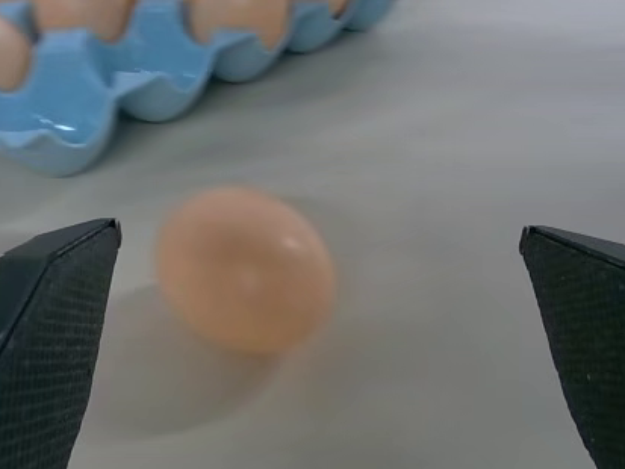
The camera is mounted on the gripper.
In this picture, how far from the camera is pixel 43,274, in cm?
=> 7.0 centimeters
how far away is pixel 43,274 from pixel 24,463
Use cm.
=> 2.1 centimeters
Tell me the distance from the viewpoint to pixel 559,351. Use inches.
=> 3.7 inches
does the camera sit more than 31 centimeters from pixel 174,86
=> Nope
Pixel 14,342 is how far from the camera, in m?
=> 0.062 meters
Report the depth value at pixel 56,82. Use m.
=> 0.203 meters
